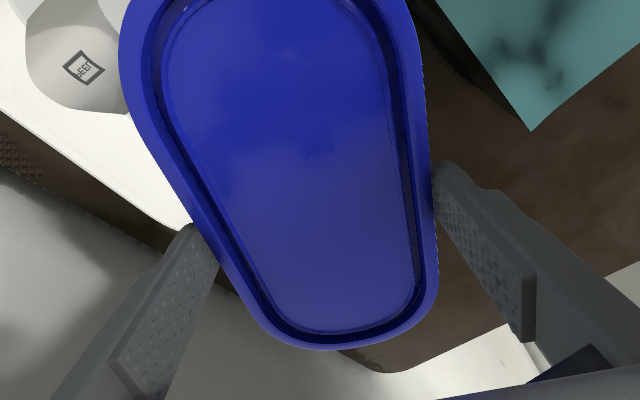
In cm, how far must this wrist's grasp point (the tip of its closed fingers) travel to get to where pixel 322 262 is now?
2.6

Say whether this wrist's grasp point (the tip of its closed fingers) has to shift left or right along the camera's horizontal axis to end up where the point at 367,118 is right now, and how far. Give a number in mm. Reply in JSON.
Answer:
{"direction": "right", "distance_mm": 18}

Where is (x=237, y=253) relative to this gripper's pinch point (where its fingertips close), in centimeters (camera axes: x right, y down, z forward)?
(-3.6, 1.8, 0.6)

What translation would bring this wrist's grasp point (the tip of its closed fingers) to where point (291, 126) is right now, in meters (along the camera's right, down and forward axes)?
(-0.009, -0.032, -0.028)

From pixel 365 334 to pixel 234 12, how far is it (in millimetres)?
167

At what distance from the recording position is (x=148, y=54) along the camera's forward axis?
10.3cm

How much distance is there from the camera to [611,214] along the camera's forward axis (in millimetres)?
286

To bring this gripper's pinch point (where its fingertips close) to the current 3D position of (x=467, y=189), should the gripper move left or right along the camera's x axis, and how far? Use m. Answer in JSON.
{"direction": "right", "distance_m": 0.049}

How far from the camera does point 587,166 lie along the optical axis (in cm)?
25.7

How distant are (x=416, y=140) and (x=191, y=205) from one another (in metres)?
0.09

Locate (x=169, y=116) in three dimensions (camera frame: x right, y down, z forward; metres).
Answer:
(-0.050, -0.028, 0.112)

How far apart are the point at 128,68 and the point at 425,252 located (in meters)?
0.13

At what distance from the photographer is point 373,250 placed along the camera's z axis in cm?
15.4

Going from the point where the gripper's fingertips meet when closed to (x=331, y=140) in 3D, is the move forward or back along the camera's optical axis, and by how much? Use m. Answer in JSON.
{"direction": "back", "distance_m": 0.024}

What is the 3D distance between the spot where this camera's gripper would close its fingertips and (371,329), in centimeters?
8.6

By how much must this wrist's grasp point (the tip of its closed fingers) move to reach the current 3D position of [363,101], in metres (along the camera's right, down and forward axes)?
(0.016, -0.039, -0.032)

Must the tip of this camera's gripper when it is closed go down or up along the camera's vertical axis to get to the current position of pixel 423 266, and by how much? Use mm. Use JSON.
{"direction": "down", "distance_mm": 26}

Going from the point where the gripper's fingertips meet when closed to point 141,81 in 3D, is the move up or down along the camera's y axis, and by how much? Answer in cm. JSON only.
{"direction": "up", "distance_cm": 4.2}

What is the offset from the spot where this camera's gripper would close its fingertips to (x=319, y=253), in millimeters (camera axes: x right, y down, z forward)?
(1, 18, 7)

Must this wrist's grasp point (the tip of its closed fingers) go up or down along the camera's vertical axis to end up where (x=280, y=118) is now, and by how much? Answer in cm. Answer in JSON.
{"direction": "up", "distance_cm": 3.4}
